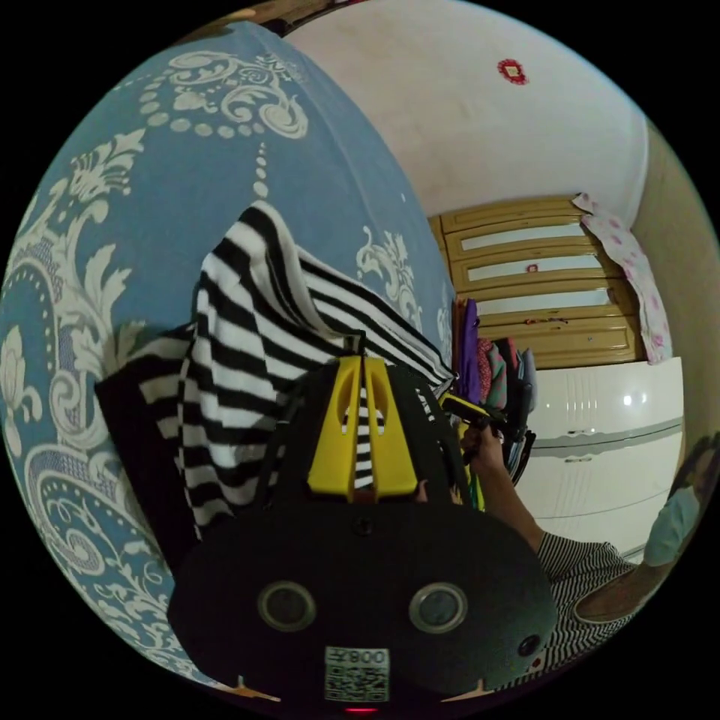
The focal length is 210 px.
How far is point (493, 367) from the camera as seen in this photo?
42.07 inches

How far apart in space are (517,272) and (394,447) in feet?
7.209

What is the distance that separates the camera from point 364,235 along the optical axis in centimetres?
26.1

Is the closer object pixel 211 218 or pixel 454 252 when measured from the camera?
pixel 211 218

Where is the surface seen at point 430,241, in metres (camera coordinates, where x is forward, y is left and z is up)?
(0.577, -0.215, 0.394)

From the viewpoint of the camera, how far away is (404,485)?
6.2 cm

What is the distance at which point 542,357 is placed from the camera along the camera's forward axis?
129.3 cm

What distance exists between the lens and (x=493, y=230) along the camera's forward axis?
5.473 ft

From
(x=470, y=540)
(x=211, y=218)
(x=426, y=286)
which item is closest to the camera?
(x=470, y=540)

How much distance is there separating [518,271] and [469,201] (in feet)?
3.507

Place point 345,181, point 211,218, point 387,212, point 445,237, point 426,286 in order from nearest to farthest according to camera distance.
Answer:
point 211,218 < point 345,181 < point 387,212 < point 426,286 < point 445,237

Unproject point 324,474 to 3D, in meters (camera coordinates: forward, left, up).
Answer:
(0.065, 0.013, -0.036)

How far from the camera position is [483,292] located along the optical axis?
1.677m

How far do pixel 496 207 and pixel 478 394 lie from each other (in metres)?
2.268

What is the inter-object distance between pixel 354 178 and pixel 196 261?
27.1 cm

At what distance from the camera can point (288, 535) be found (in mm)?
44

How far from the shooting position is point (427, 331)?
489 mm

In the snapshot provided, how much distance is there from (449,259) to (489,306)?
68.4 centimetres

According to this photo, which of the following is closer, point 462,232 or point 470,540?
point 470,540

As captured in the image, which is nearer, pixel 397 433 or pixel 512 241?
pixel 397 433

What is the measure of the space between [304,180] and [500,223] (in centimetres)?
247.9

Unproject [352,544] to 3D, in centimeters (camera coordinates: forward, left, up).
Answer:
(4.3, 0.2, -4.5)

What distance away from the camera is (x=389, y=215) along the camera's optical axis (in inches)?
13.12
